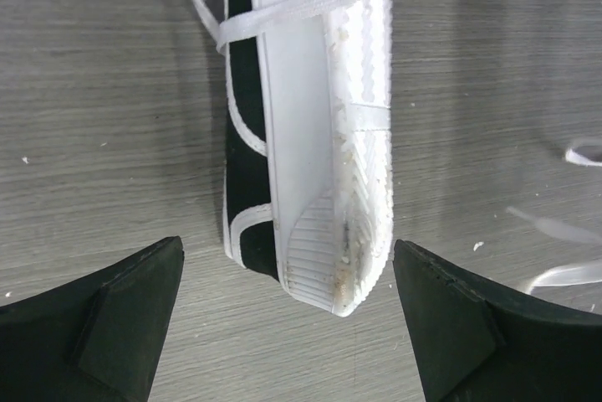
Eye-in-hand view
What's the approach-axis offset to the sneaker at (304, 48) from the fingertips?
Approx. 0.053m.

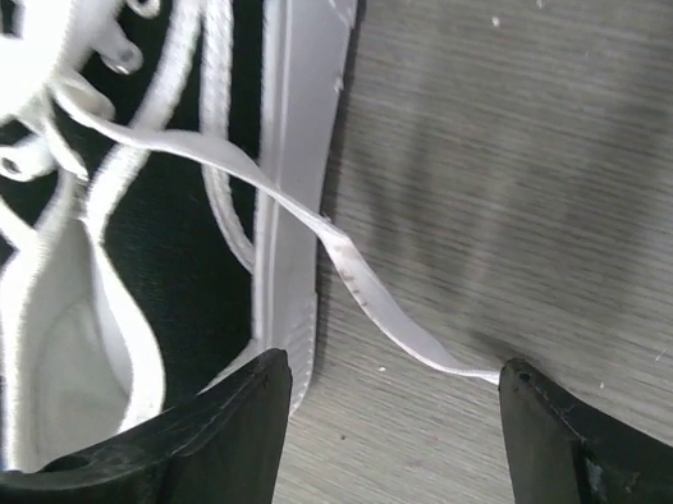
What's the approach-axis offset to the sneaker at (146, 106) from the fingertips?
Approx. 0.034m.

